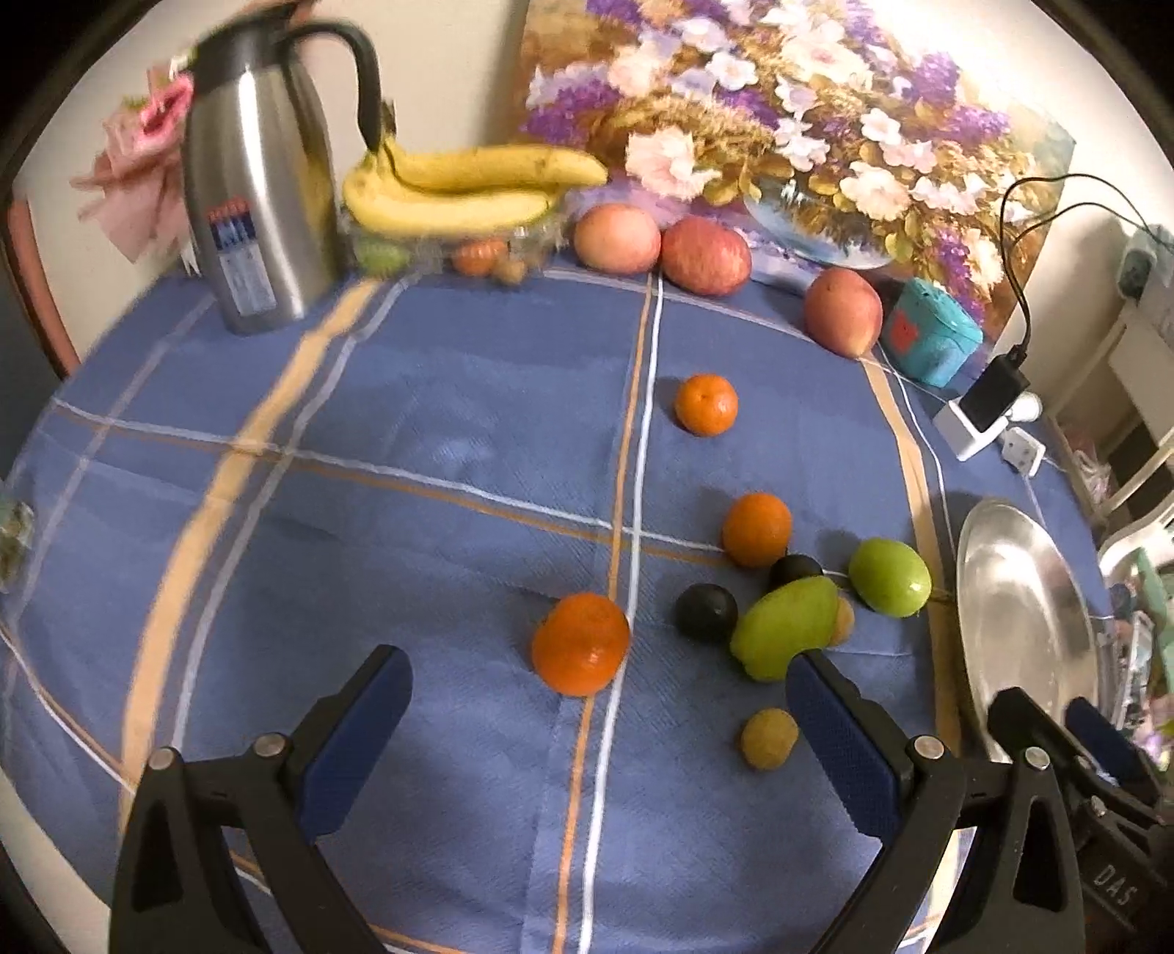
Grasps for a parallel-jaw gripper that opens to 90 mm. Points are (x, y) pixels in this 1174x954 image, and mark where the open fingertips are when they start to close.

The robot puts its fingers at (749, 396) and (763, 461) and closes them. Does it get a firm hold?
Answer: No

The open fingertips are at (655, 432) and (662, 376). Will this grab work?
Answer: No

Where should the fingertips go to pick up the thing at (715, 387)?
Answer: [[677, 370], [730, 467]]

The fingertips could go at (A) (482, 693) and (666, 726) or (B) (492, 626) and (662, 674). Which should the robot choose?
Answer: B

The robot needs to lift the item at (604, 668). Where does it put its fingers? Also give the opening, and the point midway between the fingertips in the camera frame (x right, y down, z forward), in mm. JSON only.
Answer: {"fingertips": [[514, 624], [639, 680]], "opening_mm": 56, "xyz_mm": [-7, 55, 176]}

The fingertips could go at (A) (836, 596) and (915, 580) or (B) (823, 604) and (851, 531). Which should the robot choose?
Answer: A

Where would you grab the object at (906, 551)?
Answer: [[865, 535], [899, 638]]

